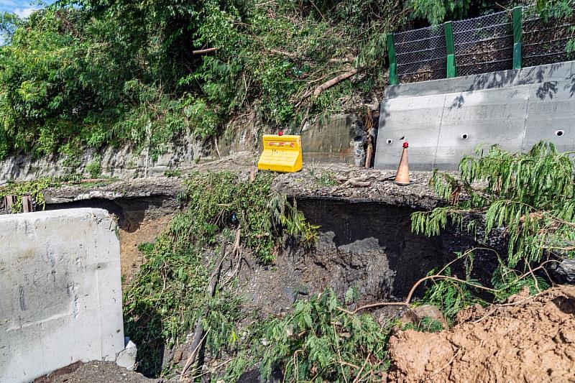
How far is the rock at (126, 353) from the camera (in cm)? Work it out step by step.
Edges: (129, 337), (117, 365)
Physical size ≈ 35.5 cm
Size in the image = √((129 - 117)² + (365 - 337)²) = 30 px
Focal length ≈ 360 px
Distance = focal length × physical size / size in the image = 360 × 35.5 / 30 = 426.0 cm
